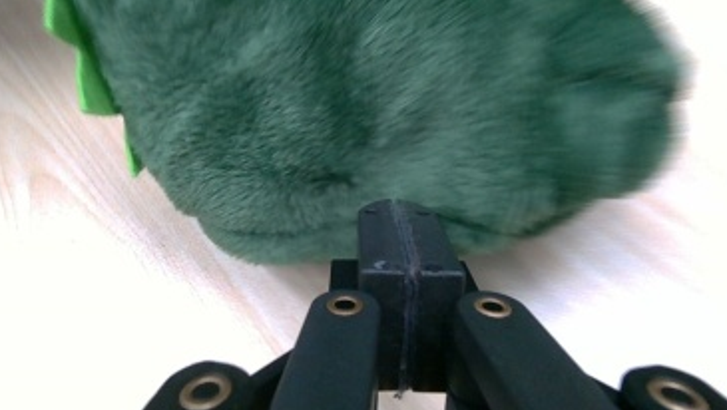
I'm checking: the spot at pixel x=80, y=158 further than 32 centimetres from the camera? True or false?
False.
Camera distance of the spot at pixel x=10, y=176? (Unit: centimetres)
16.5 centimetres.
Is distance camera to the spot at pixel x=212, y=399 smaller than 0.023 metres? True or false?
False.
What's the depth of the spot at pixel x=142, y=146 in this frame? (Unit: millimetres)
94 millimetres.
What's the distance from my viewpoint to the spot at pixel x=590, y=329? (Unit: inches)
4.9 inches.
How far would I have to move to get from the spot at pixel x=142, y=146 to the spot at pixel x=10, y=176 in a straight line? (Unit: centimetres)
11.5 centimetres.
